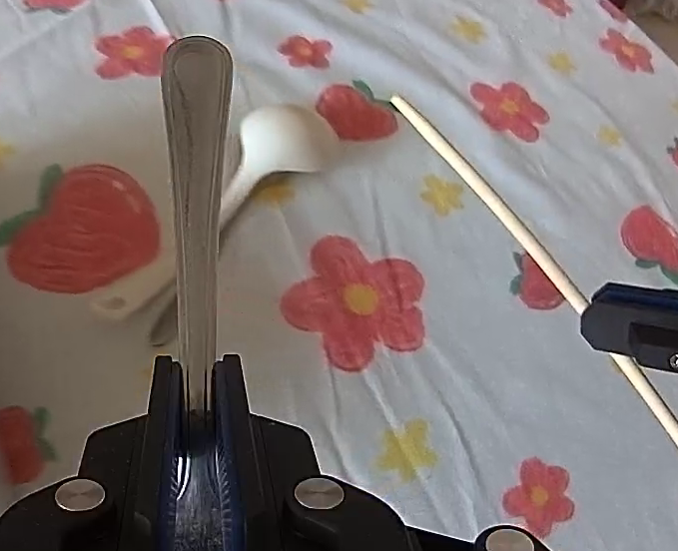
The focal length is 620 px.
Query: More than 80 centimeters between the camera and the surface at <642, 231>? Answer yes or no.
Result: no
Query: More than 20 centimeters between the camera and the surface at <402, 255>? Answer yes or no.
Result: yes
Query: More than 38 centimeters between the camera and the surface at <122, 410>? Answer yes or no.
Result: no
